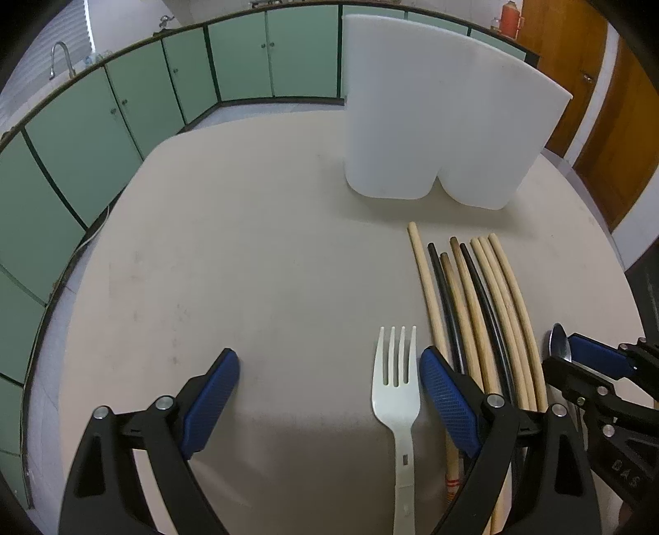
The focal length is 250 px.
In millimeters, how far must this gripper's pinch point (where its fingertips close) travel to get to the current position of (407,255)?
71

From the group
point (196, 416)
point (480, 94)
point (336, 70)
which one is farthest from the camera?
point (336, 70)

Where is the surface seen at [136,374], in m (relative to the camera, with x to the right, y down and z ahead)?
(-0.110, 0.054, 0.106)

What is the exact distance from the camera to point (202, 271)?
0.14 m

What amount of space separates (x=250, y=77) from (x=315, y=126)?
5.602 ft

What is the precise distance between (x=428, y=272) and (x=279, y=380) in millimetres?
101

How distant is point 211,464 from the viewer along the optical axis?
0.287ft

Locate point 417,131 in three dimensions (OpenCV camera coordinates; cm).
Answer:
(5.0, -8.6, 12.1)

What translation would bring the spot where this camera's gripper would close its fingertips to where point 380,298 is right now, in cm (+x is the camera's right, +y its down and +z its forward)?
(2.8, -2.5, 0.3)

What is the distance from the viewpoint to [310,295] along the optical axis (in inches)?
5.26

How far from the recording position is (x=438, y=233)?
6.19 inches

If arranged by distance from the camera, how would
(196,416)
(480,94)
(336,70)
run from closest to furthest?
(196,416) < (480,94) < (336,70)

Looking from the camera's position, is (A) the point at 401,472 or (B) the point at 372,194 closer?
(A) the point at 401,472

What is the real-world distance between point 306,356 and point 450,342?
2.96 inches

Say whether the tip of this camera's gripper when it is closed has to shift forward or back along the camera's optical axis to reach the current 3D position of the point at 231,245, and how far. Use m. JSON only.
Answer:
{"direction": "forward", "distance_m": 0.020}

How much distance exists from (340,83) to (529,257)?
1653mm

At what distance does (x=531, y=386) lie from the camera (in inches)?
4.04

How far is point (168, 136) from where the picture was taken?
3.645 feet

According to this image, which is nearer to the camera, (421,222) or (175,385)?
(175,385)

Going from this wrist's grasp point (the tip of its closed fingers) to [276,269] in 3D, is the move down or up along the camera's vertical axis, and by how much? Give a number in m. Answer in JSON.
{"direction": "up", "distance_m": 0.041}

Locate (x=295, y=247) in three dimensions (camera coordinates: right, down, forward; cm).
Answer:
(-2.0, -2.0, 14.9)

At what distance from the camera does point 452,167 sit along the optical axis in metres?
0.16

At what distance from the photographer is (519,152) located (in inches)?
4.68

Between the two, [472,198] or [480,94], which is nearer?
[480,94]

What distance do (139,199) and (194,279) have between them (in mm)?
131

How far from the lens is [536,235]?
162mm

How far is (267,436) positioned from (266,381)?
0.089 ft
